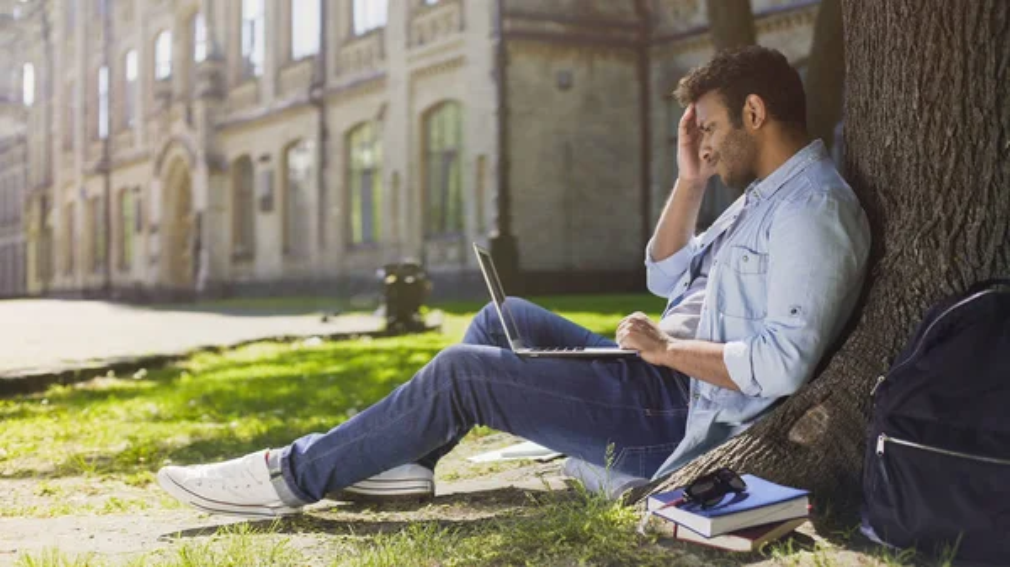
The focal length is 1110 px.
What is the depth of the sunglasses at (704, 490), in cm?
285.9
